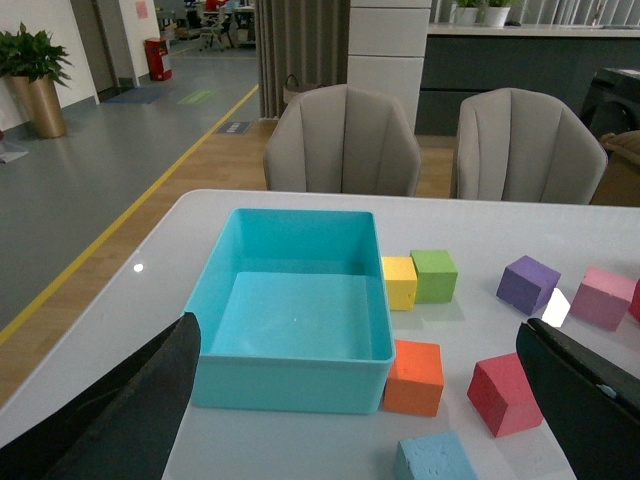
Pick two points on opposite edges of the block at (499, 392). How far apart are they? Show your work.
Real size ≈ 8.3 cm
Edges: (486, 359), (516, 432)
Size in the image = √((516 - 486)² + (432 - 359)²) = 79 px
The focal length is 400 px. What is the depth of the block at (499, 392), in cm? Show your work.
Distance = focal length × real size / size in the image = 400 × 8.3 / 79 = 42.0 cm
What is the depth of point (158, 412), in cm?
8.0
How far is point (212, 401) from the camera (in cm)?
45.1
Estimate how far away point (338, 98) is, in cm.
101.5
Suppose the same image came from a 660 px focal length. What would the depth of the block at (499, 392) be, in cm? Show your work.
Distance = focal length × real size / size in the image = 660 × 8.3 / 79 = 69.3 cm
